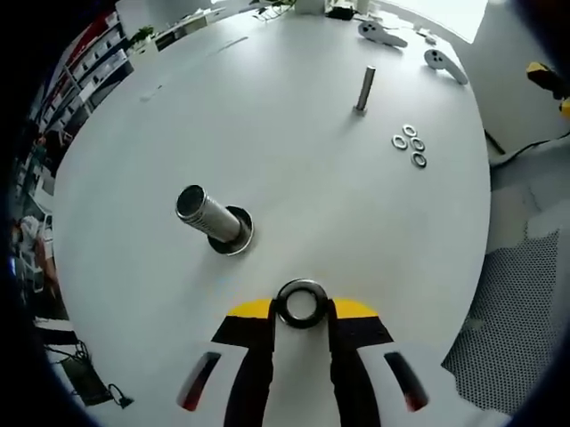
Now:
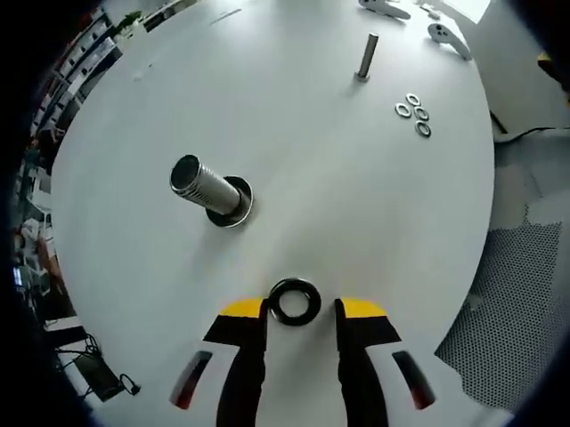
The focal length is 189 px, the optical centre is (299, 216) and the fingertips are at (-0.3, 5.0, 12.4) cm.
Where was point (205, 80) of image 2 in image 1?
[210, 108]
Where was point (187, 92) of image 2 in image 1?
[192, 118]
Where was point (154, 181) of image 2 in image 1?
[157, 202]
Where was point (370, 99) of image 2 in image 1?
[367, 131]
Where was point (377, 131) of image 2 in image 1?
[374, 163]
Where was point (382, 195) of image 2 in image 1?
[379, 225]
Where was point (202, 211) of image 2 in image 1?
[204, 237]
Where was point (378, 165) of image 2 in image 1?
[374, 197]
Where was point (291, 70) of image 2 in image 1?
[293, 102]
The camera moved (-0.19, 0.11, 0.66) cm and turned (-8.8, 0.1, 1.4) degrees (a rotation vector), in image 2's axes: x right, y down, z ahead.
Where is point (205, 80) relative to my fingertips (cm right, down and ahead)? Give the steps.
Same point in image 1: (210, 108)
Lens distortion: too large to triangulate
Depth ≈ 16.2 cm
Right of the camera ≈ -11.4 cm
Down from the camera ≈ -16.5 cm
Offset = (right, down, depth) - fingertips = (-11.4, -16.5, 16.2) - (-0.3, 5.0, 12.4) = (-11.1, -21.5, 3.8) cm
Would closing now pinch that exact spot? no
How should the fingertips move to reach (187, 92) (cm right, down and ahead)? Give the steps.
Same point in image 1: (192, 118)
Lens distortion: too large to triangulate
Depth ≈ 15.9 cm
Right of the camera ≈ -13.5 cm
Down from the camera ≈ -15.0 cm
Offset = (right, down, depth) - fingertips = (-13.5, -15.0, 15.9) - (-0.3, 5.0, 12.4) = (-13.2, -20.0, 3.5) cm
Would closing now pinch that exact spot? no
